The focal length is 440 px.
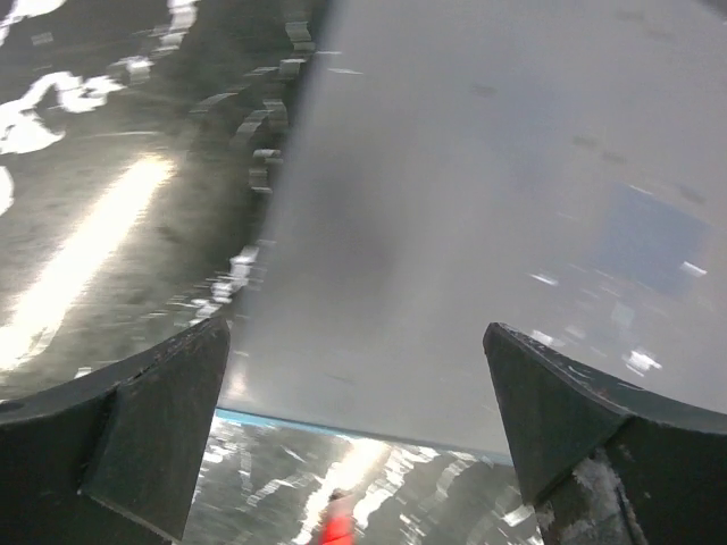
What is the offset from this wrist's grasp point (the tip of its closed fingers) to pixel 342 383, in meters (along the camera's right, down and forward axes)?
(-0.009, 0.034, 0.073)

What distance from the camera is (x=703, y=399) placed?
0.307 meters

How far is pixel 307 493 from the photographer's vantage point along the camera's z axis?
0.275 metres

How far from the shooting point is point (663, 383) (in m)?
0.293

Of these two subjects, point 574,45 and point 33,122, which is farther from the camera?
point 574,45

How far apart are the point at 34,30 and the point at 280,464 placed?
25.5cm

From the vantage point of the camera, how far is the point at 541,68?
229 mm

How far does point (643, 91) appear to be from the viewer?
25.2 centimetres

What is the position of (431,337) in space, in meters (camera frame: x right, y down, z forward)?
(0.035, 0.032, 0.234)

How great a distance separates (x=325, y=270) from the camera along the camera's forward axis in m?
0.210

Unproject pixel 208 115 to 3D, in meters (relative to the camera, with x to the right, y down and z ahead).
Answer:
(-0.080, -0.082, 0.224)

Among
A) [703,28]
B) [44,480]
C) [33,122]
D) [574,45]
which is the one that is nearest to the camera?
[44,480]

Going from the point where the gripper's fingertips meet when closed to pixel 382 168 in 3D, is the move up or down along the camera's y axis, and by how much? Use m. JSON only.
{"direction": "up", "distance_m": 0.071}

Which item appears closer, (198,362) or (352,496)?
(198,362)

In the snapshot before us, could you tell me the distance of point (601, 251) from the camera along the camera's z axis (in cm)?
26.1

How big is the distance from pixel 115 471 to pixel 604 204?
0.267 m

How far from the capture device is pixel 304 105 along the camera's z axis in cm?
19.8

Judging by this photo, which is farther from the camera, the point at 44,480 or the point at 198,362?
the point at 198,362

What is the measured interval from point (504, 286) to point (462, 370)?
0.170 ft

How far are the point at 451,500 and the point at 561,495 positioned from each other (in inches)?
9.39

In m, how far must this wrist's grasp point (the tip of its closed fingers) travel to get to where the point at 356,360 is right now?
0.077

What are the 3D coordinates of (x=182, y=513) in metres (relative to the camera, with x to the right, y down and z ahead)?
(-0.047, 0.060, 0.112)

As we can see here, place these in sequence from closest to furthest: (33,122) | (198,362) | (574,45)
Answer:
1. (198,362)
2. (33,122)
3. (574,45)

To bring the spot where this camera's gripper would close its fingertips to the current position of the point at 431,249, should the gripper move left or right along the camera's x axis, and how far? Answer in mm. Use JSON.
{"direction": "right", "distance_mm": 35}

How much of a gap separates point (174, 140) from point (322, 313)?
0.378 feet

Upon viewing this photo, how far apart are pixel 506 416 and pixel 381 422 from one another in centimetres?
11.2

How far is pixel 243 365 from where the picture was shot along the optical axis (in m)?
0.206
